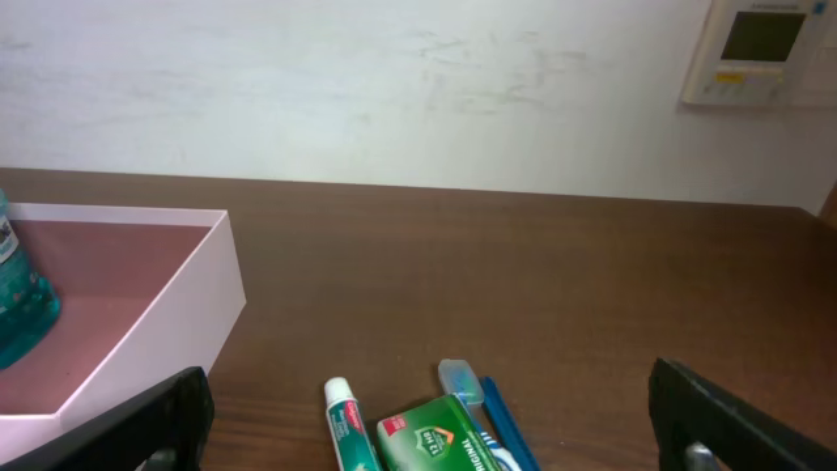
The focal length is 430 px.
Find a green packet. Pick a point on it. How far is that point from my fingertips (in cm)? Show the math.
Where the fingertips would meet: at (413, 390), depth ~ 9.5 cm
Green packet: at (428, 437), depth ~ 24.0 cm
Ahead = object depth - fingertip depth = 24.0 - 9.5 = 14.5 cm
Right of the fingertips ~ 0.8 cm
Down from the fingertips ~ 8.1 cm
Distance = sqrt(ahead**2 + right**2 + down**2) = sqrt(14.5**2 + 0.8**2 + 8.1**2) = 16.6 cm
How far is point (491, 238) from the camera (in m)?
0.508
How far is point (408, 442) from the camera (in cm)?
23.8
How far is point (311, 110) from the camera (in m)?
0.581
